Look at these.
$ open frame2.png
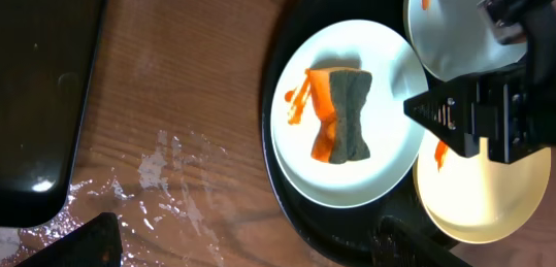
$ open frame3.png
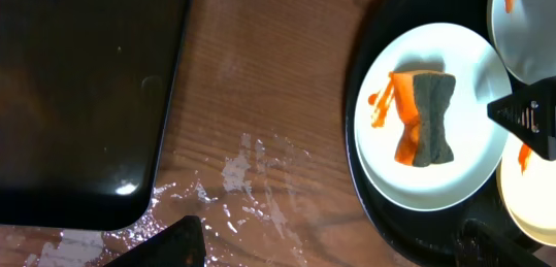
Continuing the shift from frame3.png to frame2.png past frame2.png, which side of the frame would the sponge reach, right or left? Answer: Left
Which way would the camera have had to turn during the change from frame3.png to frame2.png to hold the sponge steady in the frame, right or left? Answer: Left
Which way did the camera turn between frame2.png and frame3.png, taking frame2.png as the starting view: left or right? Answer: Left
